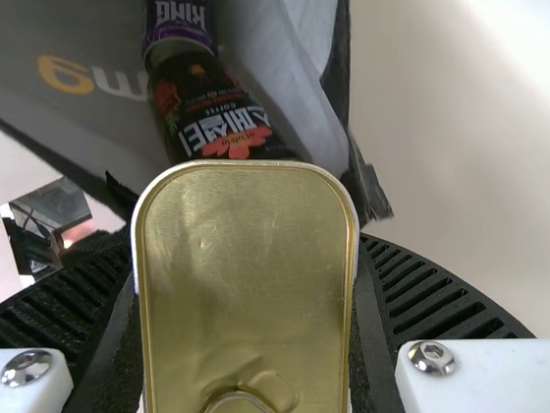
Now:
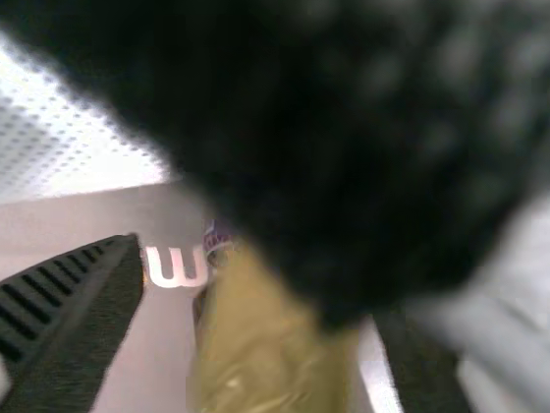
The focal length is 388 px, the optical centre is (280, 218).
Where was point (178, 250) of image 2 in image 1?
[119, 70]
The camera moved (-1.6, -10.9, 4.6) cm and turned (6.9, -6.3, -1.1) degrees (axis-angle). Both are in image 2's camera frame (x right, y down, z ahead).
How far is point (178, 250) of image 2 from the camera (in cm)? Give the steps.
In image 1: (119, 70)
Lens distortion: small
With the camera's turn undone = (119, 70) rotated by (-6.9, 6.3, 1.1) degrees = (174, 123)
Disparity in y = 123 - 250 = -127 px
Pixels from centre = 123 - 218 = -95 px
Depth = (focal length * move down - pixels from centre * move ahead) / disparity = (388 * (-10.9) - (-95) * 4.6) / (-127) = (-4229.2 - (-437)) / (-127) = -3792.2 / (-127) = 29.9 cm
